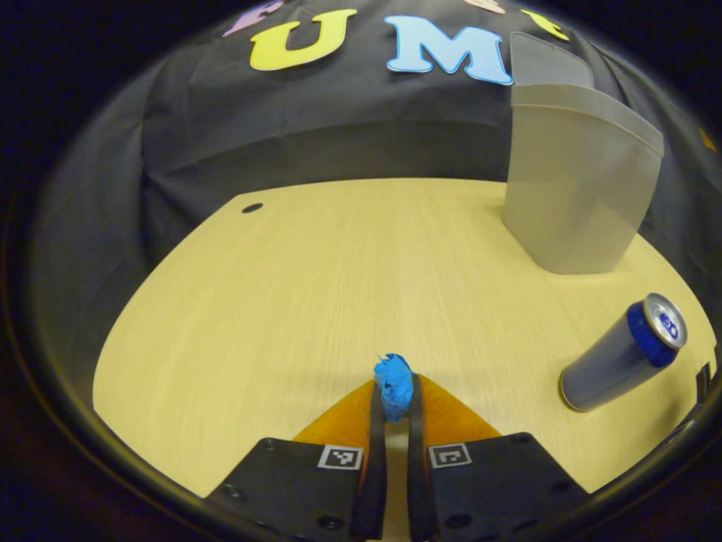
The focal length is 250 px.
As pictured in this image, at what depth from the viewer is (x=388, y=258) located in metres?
0.332

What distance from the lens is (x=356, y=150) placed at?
60.6 cm

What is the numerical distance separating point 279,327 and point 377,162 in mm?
587

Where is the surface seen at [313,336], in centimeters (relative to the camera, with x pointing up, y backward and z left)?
(-7.5, -23.4, 4.9)

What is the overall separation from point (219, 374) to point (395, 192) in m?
0.547

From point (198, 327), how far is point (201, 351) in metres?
0.046

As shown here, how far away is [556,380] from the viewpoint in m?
0.148

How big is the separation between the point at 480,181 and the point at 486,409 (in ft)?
2.315

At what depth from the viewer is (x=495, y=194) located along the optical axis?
1.725 feet

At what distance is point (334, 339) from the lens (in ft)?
0.748

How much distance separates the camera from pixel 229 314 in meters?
0.270

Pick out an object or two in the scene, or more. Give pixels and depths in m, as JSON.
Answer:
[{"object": "wooden desktop", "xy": [327, 286], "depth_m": 0.296}, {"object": "blue crumpled paper", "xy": [393, 384], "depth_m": 0.113}]

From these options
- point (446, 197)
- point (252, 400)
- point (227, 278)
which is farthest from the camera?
point (446, 197)

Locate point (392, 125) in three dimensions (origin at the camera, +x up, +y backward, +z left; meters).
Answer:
(0.452, -0.542, -0.074)

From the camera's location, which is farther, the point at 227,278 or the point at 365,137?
the point at 365,137

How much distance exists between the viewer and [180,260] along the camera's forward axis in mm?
407

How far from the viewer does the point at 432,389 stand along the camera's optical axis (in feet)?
0.370

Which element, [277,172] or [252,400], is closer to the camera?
[252,400]
